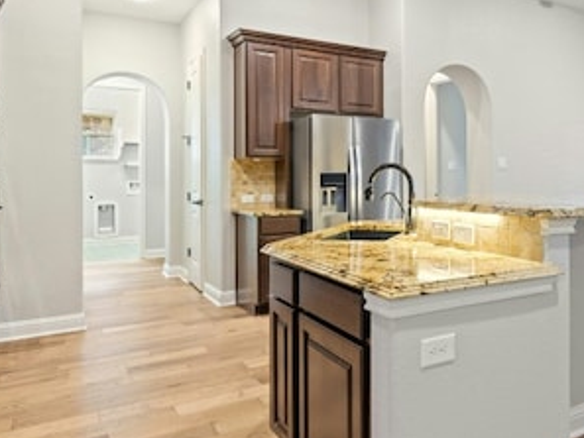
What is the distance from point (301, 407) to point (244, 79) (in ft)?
11.1

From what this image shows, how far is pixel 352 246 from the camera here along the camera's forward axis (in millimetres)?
2353

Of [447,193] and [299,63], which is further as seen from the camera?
[447,193]

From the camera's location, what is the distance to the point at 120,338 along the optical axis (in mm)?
4363

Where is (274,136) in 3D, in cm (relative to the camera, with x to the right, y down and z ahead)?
(-12, -73, 497)

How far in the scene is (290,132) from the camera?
4985mm

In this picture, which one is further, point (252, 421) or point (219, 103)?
point (219, 103)

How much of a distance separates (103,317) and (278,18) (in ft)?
9.88

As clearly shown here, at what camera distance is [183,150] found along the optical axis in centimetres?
698

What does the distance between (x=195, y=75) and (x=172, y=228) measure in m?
1.91

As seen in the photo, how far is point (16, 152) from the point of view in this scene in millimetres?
4406

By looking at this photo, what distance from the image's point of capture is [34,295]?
4515 mm

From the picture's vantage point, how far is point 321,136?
4.57m

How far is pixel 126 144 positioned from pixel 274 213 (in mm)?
6335

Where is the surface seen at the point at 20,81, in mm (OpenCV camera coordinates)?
(-1832, -984, 4368)

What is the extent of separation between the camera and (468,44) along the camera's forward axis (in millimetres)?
5390

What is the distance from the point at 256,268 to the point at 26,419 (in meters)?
2.04

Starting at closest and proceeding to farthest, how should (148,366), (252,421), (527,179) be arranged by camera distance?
(252,421)
(148,366)
(527,179)

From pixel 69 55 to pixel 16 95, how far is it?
44 centimetres

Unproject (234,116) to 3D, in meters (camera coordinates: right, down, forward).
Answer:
(-0.46, -0.92, 5.12)

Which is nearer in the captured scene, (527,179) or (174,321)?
(174,321)

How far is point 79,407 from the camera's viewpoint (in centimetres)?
316

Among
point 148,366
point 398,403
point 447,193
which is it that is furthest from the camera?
point 447,193
